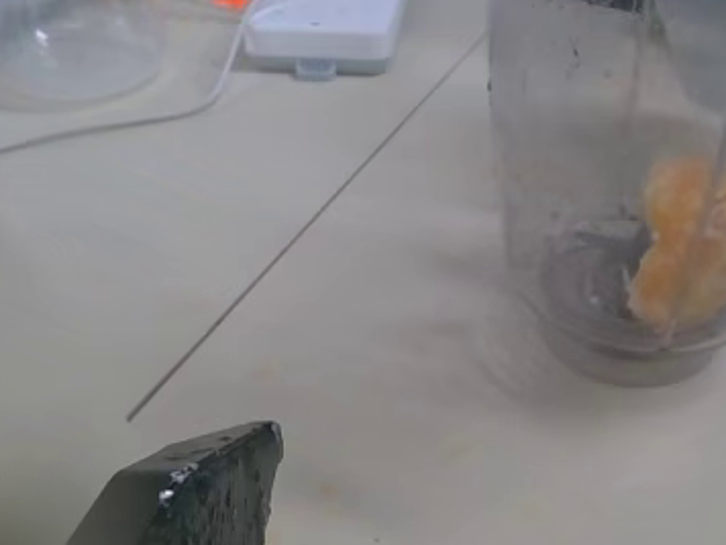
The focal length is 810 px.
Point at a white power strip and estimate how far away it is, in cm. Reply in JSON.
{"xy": [331, 25], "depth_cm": 47.1}
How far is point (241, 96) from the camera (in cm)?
45.4
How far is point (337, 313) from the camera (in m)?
0.323
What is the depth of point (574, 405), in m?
0.289
